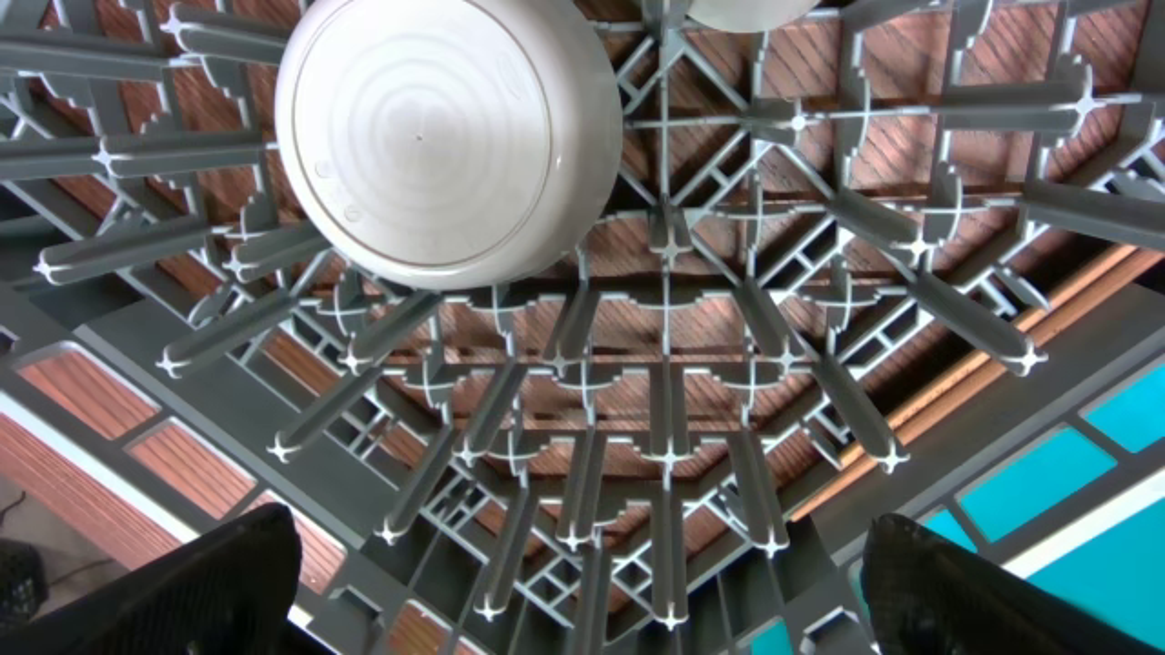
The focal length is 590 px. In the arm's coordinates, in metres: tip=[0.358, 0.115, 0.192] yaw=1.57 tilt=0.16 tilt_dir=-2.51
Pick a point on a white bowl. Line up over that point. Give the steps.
White bowl: at (450, 111)
Where the gripper would land: (622, 270)
Offset right in the image ≈ -0.050 m
Offset up in the image ≈ 0.067 m
Image right, in the arm's axes = (cos(yaw), sin(yaw)) = (cos(1.57), sin(1.57)) = (0.001, 1.000)
Image up, in the arm's axes = (-sin(yaw), cos(yaw)) = (-1.000, 0.001)
Move = offset right × image right + offset up × image up = -0.050 × (0.001, 1.000) + 0.067 × (-1.000, 0.001) = (-0.067, -0.050) m
New position = tip + move = (0.358, 0.115) + (-0.067, -0.050) = (0.291, 0.065) m
Distance to move = √((-0.067)² + (-0.050)²) = 0.084 m
Lined up before the move (within 0.02 m)? 0.084 ≥ 0.02, so no
